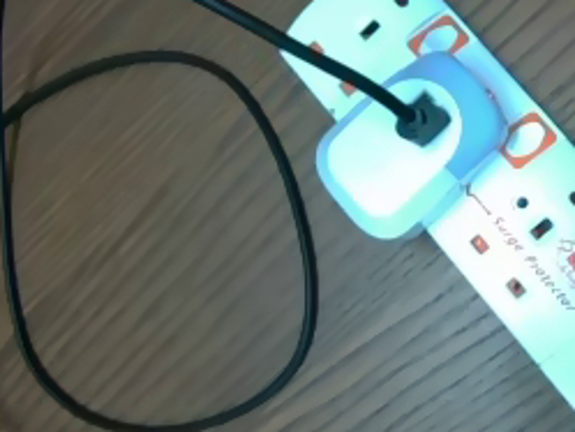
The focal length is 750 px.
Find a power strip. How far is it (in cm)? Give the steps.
Position in the image: (564, 259)
Endpoints: (432, 235), (558, 130)
Span in pixels = sqrt((558 - 432)^2 + (235 - 130)^2) = 164 px
Real span: about 6.4 cm
Depth = focal length * real span / span in pixels = 750 * 6.4 / 164 = 29.3 cm
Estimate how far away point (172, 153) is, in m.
0.367
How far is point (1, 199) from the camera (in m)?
0.395
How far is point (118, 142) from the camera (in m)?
0.376
